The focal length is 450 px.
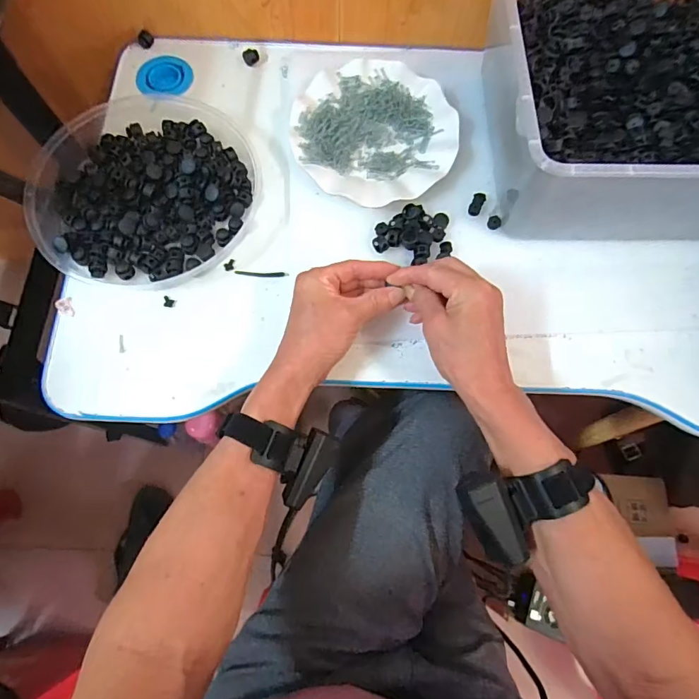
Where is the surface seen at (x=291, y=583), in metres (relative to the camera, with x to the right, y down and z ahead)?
(-0.056, 0.226, 0.435)

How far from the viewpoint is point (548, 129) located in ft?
1.321

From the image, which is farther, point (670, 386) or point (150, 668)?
point (670, 386)

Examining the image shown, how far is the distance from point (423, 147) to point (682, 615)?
1.576 ft

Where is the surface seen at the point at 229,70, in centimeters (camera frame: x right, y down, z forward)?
(-15.1, -34.9, 56.5)

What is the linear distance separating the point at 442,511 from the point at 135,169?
19.10 inches

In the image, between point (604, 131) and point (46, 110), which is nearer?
point (604, 131)

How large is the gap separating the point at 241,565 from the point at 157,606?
2.37 inches

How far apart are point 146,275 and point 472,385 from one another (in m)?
0.342

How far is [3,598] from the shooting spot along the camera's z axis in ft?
3.307

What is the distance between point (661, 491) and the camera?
2.534 feet

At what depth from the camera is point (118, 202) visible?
47.9cm

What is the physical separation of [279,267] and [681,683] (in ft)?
1.488

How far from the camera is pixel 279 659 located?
1.312ft

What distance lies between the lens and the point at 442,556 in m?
0.438

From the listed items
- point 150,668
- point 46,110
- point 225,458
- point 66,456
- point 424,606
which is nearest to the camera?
point 150,668

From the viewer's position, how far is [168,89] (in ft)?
1.831

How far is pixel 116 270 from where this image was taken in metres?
0.463

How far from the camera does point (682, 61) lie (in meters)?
0.460

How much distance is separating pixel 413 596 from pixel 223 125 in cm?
53.0

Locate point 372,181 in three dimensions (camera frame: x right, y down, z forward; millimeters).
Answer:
(25, -185, 496)

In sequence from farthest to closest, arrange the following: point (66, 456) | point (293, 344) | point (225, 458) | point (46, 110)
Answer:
point (66, 456), point (46, 110), point (293, 344), point (225, 458)

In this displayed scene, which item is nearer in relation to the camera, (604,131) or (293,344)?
(293,344)
